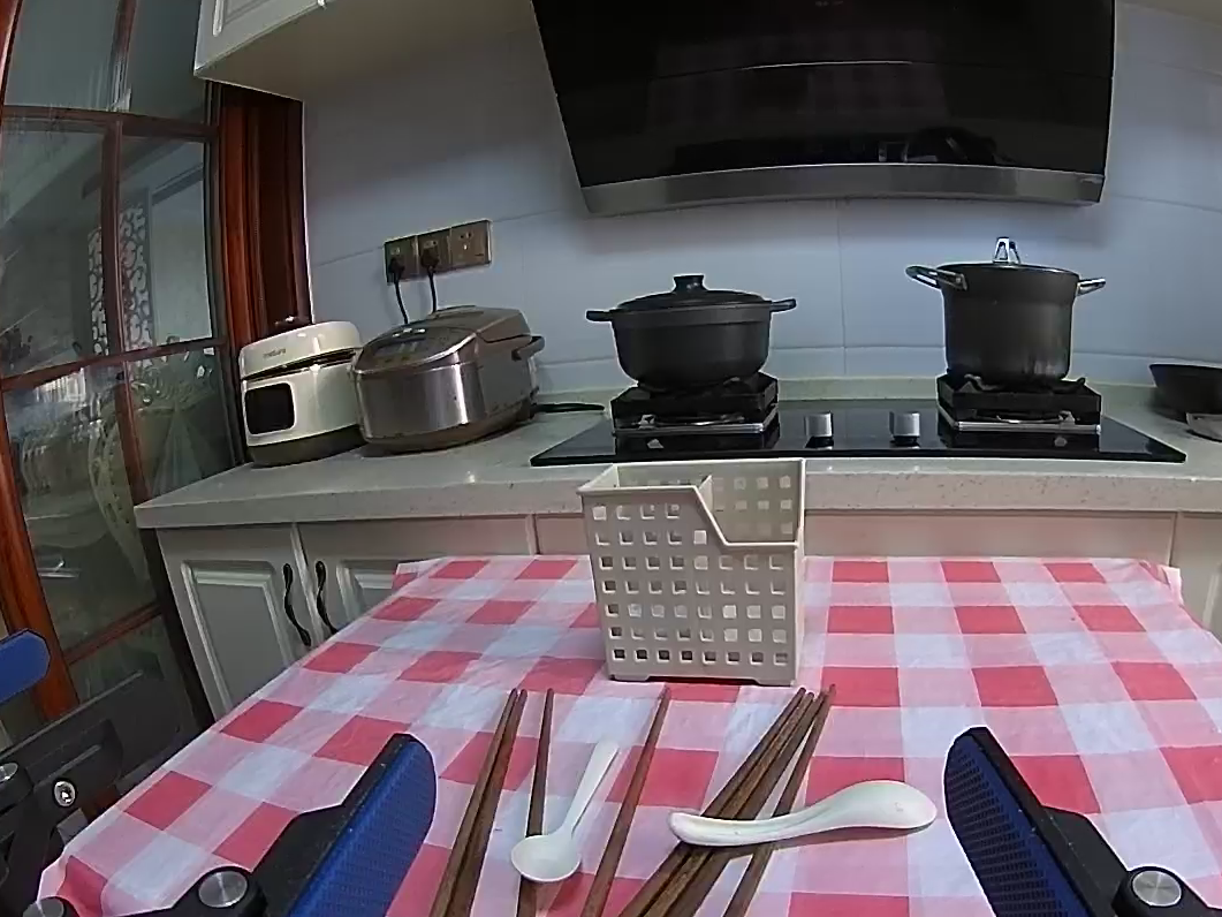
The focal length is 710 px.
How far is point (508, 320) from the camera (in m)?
1.119
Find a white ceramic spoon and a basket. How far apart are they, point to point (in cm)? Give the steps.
White ceramic spoon: at (868, 804), depth: about 34.5 cm
Basket: at (696, 550), depth: about 47.7 cm
Offset in the image plane: about 15.9 cm
Depth offset = 47.7 - 34.5 = 13.2 cm
Straight-line distance = sqrt(offset in the image plane^2 + depth offset^2) = sqrt(15.9^2 + 13.2^2) = 20.7 cm
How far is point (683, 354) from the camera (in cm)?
93.4
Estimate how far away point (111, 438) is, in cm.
105.5
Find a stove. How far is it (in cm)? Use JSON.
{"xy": [1054, 419], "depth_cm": 85.7}
